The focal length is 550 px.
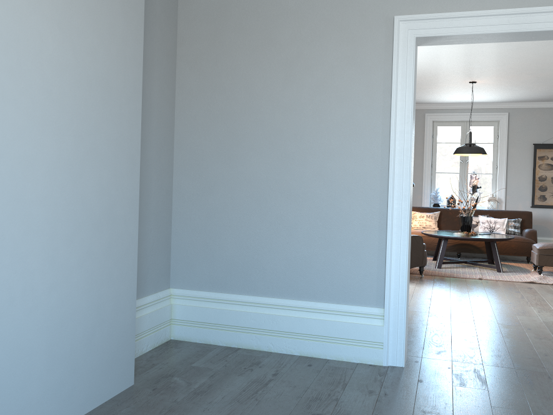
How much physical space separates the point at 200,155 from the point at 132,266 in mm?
1165

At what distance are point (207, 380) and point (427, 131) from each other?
8.26 m

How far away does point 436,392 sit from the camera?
309 cm

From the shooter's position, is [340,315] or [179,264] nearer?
[340,315]

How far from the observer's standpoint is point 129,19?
2.85m

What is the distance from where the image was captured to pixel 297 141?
12.1 feet

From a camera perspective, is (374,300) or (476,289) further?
(476,289)

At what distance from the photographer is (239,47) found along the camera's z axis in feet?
12.5

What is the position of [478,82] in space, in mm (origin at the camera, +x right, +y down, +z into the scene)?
(2991, -1849, 8200)

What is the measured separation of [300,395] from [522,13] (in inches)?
99.4

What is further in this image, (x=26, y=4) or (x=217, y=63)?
(x=217, y=63)

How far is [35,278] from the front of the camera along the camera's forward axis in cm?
228

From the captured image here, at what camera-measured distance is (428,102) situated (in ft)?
33.2

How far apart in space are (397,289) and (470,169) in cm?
739

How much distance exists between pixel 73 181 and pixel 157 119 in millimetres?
1336

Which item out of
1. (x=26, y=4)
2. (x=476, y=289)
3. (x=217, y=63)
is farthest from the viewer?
(x=476, y=289)

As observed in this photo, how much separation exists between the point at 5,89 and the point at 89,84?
525mm

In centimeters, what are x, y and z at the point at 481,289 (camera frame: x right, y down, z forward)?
(235, 94, 640)

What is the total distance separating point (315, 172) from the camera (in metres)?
3.66

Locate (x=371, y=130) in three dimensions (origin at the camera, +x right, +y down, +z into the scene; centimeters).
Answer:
(61, -50, 355)

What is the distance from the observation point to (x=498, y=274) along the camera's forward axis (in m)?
7.53

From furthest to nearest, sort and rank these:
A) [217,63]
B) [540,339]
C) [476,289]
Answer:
1. [476,289]
2. [540,339]
3. [217,63]

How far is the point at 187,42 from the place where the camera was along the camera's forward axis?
12.8 feet
